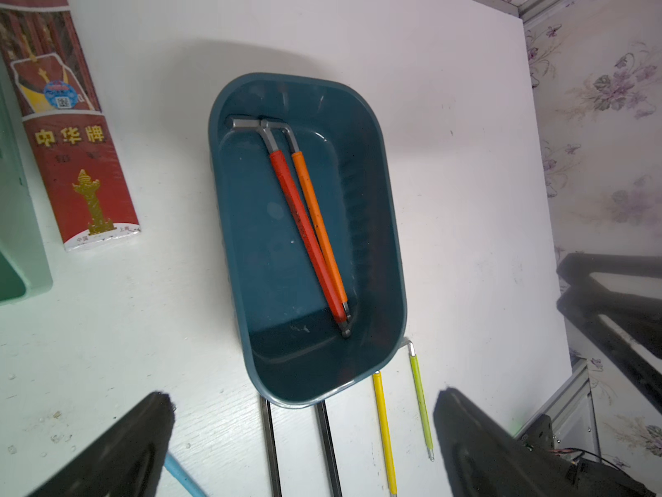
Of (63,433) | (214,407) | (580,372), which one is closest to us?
(63,433)

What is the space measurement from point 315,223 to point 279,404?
16.4cm

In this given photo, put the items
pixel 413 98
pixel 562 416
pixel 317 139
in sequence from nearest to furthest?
1. pixel 317 139
2. pixel 413 98
3. pixel 562 416

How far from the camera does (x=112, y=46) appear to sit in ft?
0.68

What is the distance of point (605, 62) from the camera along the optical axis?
584 mm

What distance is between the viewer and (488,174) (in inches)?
20.01

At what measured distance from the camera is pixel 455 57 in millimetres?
470

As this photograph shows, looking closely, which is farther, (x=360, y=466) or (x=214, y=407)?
(x=360, y=466)

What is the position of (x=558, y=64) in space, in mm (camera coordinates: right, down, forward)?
(478, -365, 634)

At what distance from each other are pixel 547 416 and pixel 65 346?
0.74 meters

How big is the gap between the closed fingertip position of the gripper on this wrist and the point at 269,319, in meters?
0.18

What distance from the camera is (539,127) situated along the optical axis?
0.68 meters

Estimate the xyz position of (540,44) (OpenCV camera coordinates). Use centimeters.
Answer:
(45.1, -41.7, 64.8)

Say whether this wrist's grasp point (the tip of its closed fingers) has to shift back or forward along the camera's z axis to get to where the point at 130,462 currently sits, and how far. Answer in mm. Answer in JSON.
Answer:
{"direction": "back", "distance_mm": 27}

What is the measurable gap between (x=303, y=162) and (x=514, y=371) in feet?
1.67

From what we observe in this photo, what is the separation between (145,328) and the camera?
0.701 ft

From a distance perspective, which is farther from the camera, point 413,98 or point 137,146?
point 413,98

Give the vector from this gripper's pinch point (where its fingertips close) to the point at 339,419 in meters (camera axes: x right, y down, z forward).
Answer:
(0.016, 0.128, 0.218)

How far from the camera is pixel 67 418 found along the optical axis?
0.605 feet

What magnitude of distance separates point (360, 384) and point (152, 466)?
0.919 feet

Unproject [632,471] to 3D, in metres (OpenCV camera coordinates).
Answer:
(0.653, 0.455, 0.682)

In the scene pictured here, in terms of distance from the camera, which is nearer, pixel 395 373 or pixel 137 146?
pixel 137 146

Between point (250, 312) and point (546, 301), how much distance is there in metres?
0.62

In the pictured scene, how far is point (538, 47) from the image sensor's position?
2.135 feet

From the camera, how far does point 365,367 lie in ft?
0.84

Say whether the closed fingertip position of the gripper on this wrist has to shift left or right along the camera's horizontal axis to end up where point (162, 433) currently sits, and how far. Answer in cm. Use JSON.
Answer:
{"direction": "left", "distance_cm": 4.5}

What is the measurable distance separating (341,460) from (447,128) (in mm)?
449
